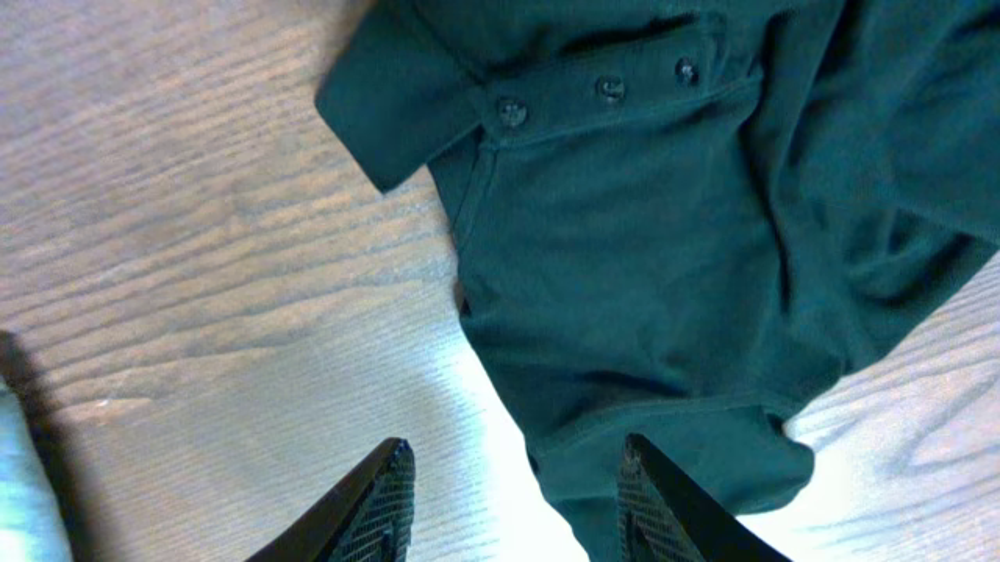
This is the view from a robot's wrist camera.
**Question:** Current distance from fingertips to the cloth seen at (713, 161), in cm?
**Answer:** 19.4

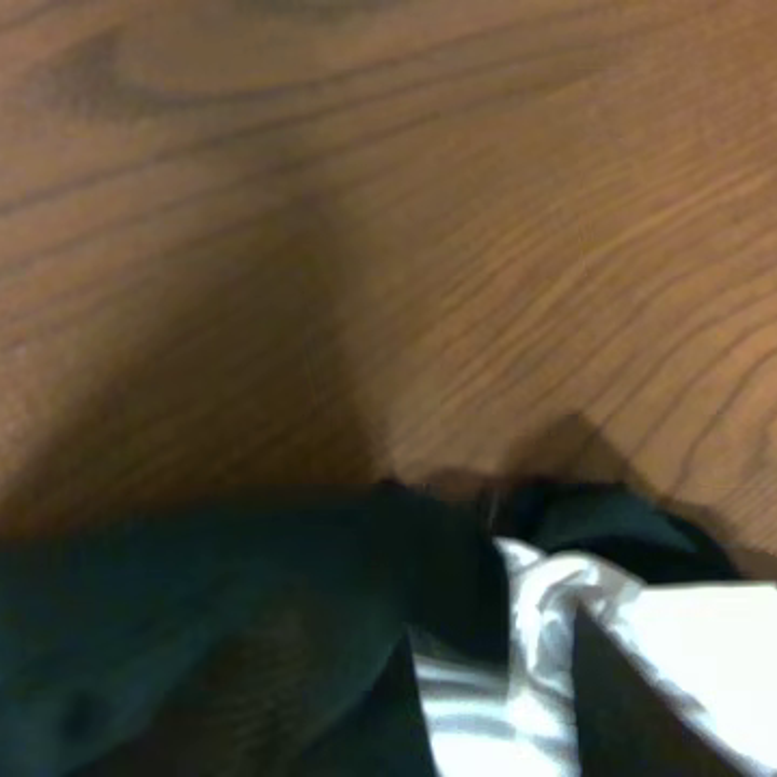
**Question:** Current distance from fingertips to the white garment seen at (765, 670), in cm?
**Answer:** 21.9

